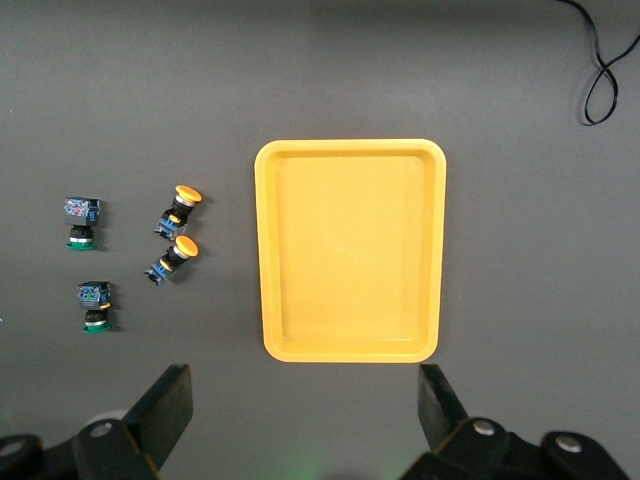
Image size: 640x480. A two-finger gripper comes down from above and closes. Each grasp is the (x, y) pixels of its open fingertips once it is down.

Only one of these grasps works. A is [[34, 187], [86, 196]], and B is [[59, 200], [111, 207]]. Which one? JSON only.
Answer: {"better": "B", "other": "finger_hits_object"}

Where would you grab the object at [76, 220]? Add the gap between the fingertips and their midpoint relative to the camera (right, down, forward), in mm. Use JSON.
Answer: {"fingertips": [[59, 218], [111, 225]], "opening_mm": 84, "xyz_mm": [-367, -30, 595]}

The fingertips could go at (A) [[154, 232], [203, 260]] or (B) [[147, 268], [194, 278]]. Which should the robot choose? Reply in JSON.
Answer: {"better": "A", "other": "off_balance"}

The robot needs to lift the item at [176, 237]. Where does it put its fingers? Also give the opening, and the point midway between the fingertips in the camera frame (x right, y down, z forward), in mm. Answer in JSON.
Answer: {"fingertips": [[170, 206], [193, 261]], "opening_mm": 90, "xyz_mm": [-215, -11, 589]}

